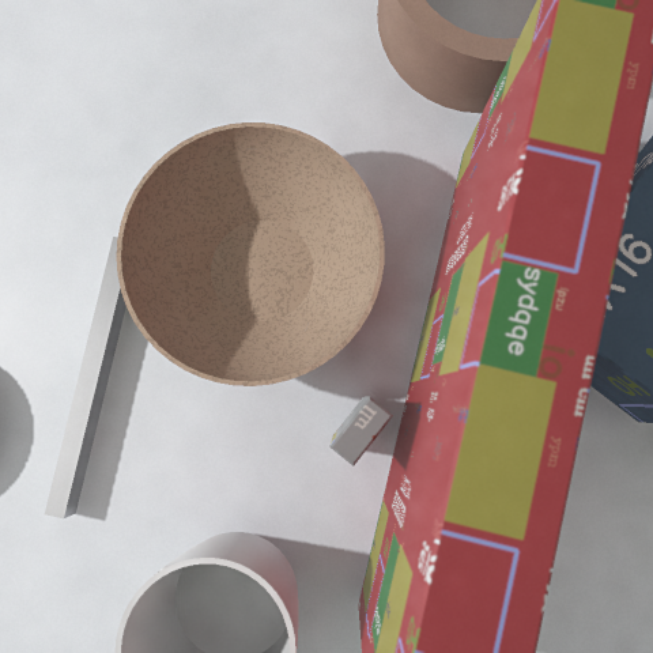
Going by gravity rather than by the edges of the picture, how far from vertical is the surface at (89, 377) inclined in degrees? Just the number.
89
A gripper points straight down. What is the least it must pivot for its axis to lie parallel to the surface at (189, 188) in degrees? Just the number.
36
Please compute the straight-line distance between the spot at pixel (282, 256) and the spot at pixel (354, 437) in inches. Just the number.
4
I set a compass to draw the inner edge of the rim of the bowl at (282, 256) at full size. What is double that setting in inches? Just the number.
4
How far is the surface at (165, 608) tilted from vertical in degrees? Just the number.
4
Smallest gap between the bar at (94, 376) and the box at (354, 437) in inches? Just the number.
4
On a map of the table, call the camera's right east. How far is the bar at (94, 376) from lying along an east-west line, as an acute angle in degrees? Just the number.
78
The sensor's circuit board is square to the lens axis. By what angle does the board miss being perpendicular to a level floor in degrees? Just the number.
84
